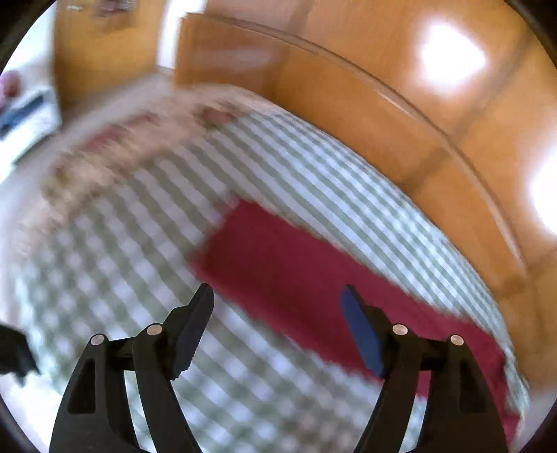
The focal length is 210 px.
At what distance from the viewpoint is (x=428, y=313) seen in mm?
228

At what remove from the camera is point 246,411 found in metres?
0.126

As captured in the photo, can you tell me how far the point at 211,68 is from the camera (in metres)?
0.327

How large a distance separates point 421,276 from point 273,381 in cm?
25.0

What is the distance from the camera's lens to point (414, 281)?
0.251 metres

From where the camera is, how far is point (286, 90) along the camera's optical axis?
0.384 m

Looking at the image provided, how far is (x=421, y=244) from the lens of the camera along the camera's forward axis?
0.292 metres

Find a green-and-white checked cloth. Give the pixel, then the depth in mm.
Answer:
(104,251), 144 mm

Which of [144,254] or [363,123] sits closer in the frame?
[144,254]

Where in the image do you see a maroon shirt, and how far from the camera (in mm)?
(299, 272), 200 mm

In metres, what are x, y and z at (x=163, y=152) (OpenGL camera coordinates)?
(-0.137, 0.097, -0.216)

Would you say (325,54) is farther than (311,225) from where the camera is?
Yes

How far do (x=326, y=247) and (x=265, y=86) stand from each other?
15.67 inches

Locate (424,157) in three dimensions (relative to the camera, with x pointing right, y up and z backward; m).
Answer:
(0.266, 0.140, -0.304)

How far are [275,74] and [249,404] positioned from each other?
53.8 cm

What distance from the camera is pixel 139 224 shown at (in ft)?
0.551

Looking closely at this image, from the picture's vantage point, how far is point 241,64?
0.372m

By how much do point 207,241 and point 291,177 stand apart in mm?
136

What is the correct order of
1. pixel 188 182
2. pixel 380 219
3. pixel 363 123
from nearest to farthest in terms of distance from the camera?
pixel 188 182
pixel 380 219
pixel 363 123
